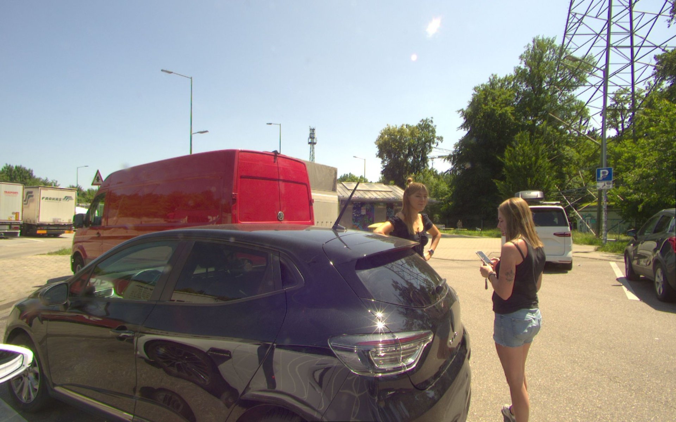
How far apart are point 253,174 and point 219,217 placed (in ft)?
2.57

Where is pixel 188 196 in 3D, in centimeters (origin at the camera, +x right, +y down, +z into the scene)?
(-237, -32, 548)

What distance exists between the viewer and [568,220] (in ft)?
31.5

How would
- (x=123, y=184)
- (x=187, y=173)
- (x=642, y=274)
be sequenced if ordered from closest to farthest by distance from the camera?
1. (x=187, y=173)
2. (x=123, y=184)
3. (x=642, y=274)

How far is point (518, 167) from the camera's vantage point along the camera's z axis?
3194cm

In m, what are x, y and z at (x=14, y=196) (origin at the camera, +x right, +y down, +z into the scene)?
(-23.52, -1.49, 25.12)

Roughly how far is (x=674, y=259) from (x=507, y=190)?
29.9 meters

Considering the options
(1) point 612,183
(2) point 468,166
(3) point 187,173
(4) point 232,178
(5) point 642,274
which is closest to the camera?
(4) point 232,178

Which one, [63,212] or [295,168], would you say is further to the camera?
[63,212]

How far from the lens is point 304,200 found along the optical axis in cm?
605

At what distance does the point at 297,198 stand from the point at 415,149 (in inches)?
2370

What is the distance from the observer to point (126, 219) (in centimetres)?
675

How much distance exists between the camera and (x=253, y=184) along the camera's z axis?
203 inches

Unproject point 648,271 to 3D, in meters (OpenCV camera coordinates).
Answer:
(6.34, 1.06, 7.07)

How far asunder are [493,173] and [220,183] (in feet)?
174

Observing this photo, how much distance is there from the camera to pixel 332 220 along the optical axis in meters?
9.39

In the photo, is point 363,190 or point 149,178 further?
point 363,190

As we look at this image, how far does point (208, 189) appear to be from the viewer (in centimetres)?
521

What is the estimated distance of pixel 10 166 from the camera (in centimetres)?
6637

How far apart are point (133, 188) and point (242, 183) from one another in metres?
3.03

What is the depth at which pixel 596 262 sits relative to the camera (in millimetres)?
12007

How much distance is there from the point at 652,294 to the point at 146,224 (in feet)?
32.5

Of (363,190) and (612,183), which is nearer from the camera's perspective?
(612,183)
